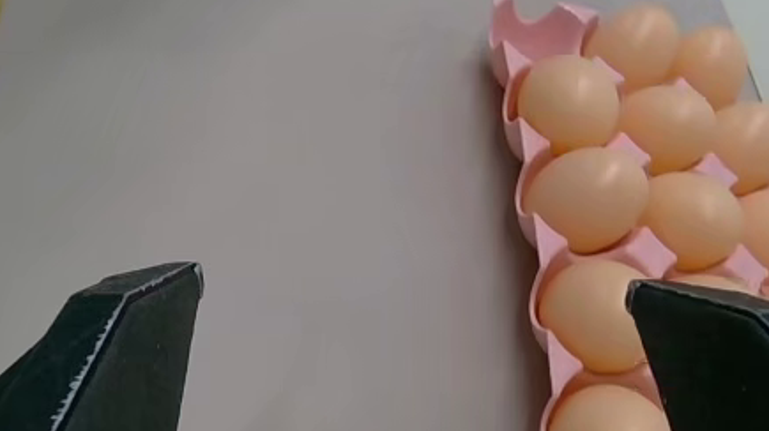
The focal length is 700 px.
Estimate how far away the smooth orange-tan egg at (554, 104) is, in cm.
29.0
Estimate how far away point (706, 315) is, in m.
0.08
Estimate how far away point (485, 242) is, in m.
0.29
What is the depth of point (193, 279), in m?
0.10
